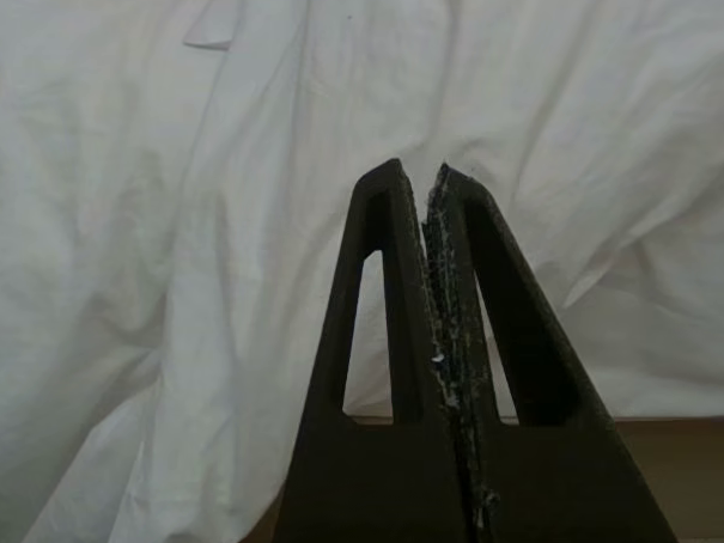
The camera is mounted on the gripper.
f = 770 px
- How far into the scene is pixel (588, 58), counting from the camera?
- 38 centimetres.
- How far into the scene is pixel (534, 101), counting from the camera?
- 38 centimetres.
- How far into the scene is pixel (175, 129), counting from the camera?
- 45 centimetres.
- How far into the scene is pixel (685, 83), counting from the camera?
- 39 centimetres.
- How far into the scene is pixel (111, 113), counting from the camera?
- 46 centimetres.
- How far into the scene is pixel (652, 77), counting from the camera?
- 39 centimetres.
